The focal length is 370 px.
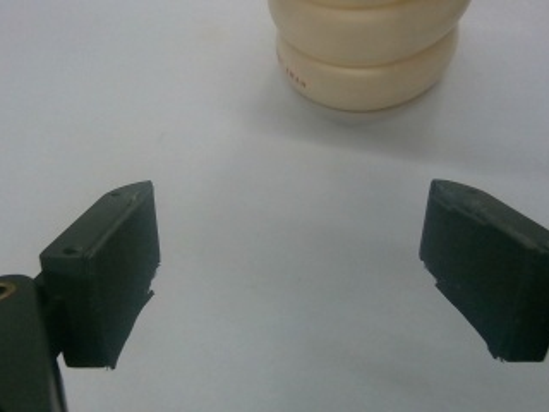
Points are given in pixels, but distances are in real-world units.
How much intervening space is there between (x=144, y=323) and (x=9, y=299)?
0.121m

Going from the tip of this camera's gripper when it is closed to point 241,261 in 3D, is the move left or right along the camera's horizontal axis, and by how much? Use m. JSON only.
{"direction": "left", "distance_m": 0.022}

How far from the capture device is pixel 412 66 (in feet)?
0.609

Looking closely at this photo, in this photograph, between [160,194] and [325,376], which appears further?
[160,194]

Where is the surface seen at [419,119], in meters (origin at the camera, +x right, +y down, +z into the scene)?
(0.081, -0.049, 0.212)

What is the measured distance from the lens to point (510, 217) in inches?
3.23

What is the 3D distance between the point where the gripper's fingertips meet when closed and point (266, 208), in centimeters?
8.6

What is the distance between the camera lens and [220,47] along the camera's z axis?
0.266 meters

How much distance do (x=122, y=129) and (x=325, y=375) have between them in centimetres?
19.1

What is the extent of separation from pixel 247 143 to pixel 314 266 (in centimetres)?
8.6

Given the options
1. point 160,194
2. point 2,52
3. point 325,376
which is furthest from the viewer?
point 2,52

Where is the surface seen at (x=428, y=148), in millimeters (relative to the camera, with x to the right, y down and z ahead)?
(82, -31, 202)

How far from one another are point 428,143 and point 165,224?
5.88 inches

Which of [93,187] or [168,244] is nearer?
[168,244]

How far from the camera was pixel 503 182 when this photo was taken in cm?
18.7

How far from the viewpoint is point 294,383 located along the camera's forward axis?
157 mm

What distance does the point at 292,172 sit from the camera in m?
0.207

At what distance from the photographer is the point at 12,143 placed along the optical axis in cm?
25.0

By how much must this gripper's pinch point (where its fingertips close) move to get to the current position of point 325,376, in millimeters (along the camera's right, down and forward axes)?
(16, 63, 44)

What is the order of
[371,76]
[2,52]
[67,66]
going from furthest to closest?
1. [2,52]
2. [67,66]
3. [371,76]

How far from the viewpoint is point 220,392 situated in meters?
0.159

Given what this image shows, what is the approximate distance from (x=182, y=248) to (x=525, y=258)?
0.156 meters

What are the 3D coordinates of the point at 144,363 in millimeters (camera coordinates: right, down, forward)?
(-60, 73, 170)

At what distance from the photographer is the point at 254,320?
172mm

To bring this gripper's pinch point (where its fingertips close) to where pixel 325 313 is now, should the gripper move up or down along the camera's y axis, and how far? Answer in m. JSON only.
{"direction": "down", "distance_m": 0.040}

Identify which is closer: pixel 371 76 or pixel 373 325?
pixel 373 325

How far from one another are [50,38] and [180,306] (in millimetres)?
265
